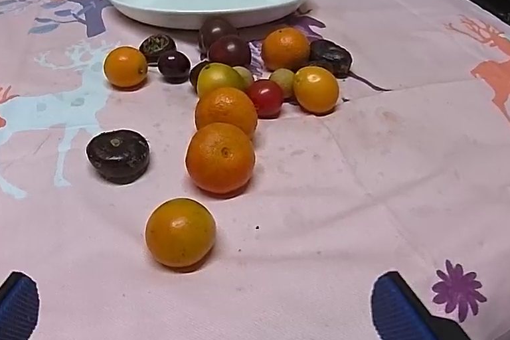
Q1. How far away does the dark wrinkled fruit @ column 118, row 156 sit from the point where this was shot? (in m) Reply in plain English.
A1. It's roughly 0.264 m from the lens.

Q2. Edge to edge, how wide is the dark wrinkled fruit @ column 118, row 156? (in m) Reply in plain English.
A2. The dark wrinkled fruit @ column 118, row 156: about 0.041 m.

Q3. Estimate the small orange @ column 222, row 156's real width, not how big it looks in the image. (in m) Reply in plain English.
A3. About 0.042 m, judging by the image.

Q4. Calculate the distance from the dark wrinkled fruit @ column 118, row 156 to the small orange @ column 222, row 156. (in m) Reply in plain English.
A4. My estimate is 0.070 m.

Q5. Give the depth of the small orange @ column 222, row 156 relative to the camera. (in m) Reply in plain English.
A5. Roughly 0.243 m from the viewpoint.

